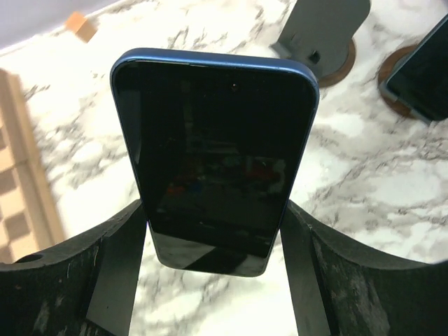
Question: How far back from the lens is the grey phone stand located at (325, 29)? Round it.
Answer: 27 cm.

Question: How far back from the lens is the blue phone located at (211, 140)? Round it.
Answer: 11 cm.

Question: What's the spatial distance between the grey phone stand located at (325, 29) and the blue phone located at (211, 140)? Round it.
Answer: 23 cm.

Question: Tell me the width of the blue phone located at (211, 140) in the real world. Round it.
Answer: 7 cm.

